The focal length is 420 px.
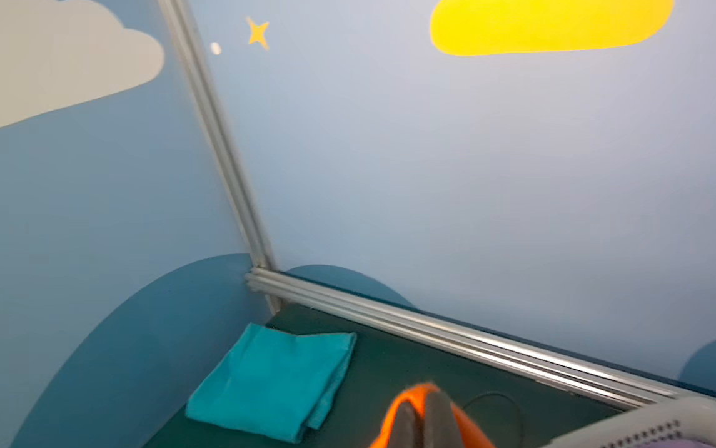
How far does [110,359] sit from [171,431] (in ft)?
0.53

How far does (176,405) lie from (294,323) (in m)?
0.24

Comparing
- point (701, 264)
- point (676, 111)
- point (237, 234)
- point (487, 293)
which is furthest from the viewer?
point (237, 234)

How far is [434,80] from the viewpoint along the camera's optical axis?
50.2cm

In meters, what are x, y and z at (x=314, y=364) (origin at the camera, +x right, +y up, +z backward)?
(-0.071, -0.232, -0.795)

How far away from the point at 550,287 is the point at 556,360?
10.7 cm

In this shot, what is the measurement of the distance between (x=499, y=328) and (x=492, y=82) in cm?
36.7

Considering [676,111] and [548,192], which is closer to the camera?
[676,111]

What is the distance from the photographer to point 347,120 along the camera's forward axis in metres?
0.62

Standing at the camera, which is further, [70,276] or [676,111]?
[70,276]

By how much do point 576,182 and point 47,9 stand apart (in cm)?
72.1

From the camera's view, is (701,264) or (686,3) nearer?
(686,3)

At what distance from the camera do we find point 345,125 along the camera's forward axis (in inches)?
24.65

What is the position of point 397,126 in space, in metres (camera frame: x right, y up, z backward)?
(0.057, 0.128, -0.570)

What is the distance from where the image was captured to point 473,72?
1.536ft

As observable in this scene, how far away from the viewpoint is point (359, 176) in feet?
2.17

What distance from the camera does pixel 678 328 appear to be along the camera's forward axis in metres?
0.47

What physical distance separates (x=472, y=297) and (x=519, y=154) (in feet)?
0.82

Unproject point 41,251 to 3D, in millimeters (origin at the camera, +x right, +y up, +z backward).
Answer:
(-431, -32, -649)

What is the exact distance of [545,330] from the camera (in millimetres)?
599

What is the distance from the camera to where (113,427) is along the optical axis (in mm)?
762

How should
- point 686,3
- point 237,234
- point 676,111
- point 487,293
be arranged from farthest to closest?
point 237,234, point 487,293, point 676,111, point 686,3

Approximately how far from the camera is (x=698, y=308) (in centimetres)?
44.6
